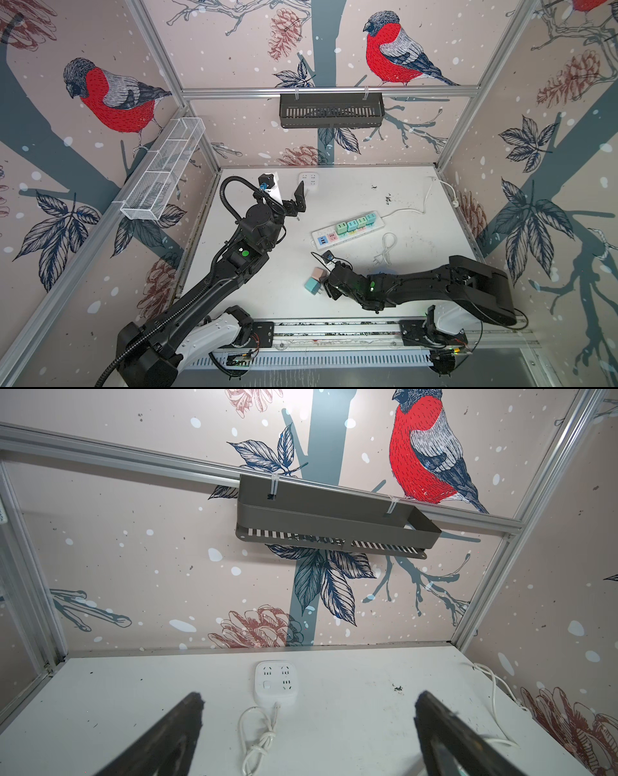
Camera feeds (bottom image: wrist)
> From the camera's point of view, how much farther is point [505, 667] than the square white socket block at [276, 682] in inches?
7.4 in
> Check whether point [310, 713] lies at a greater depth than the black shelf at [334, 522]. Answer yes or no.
yes
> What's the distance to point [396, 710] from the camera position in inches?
20.3 in
